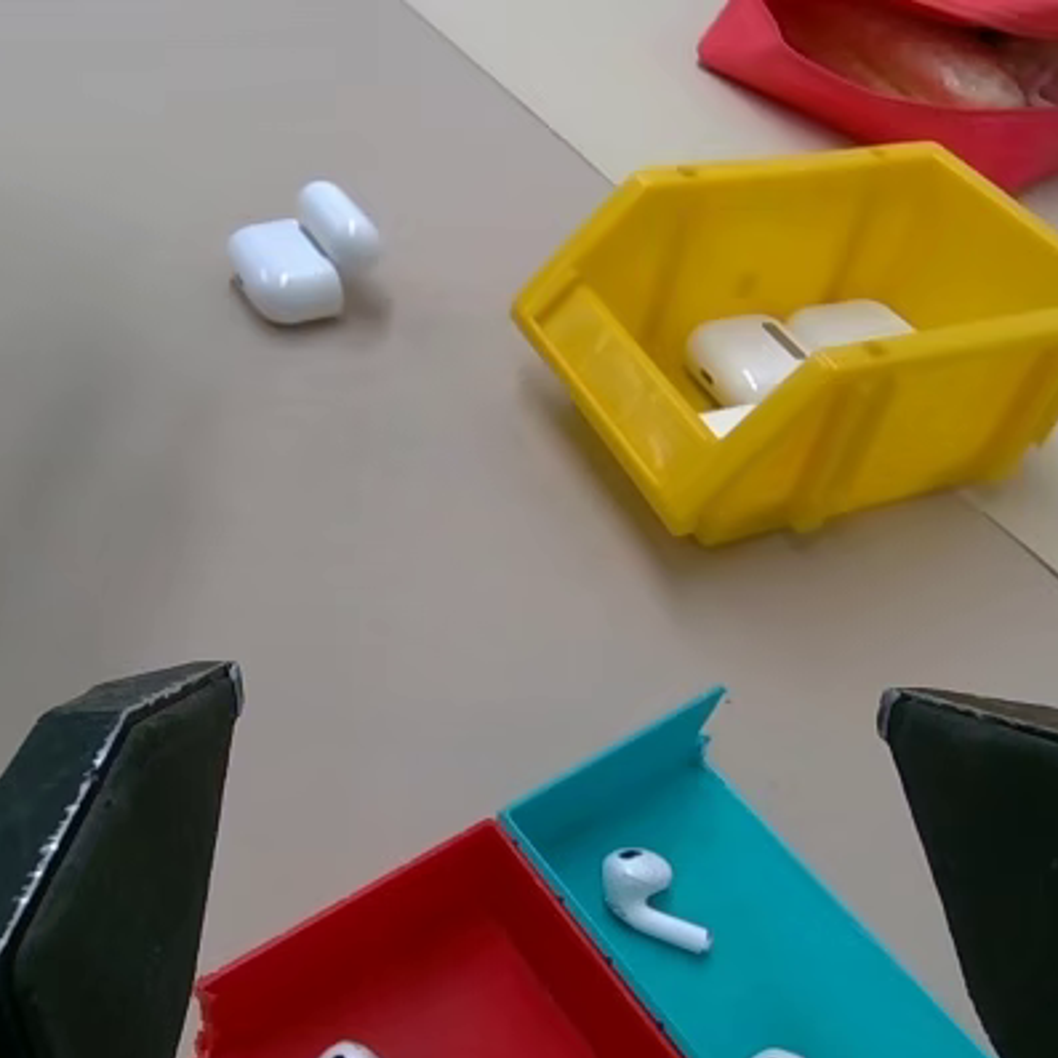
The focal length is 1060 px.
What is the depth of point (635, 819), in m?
0.26
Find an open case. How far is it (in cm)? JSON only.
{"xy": [305, 251], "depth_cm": 38.6}
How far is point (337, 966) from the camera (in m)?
0.21
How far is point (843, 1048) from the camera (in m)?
0.23
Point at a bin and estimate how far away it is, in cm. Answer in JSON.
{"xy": [827, 443], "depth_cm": 30.2}
